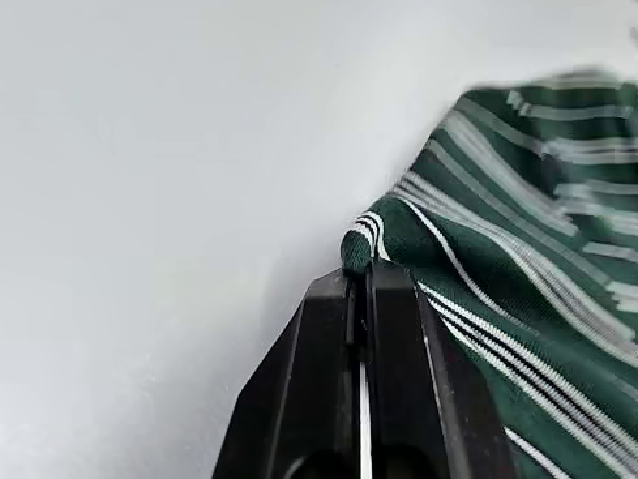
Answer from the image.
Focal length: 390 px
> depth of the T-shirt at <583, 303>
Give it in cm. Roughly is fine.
That's 14 cm.
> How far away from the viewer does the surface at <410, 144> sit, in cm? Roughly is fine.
It's about 19 cm away.
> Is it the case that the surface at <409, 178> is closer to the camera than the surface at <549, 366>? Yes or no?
No
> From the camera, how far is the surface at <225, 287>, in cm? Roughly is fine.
The depth is 12 cm.
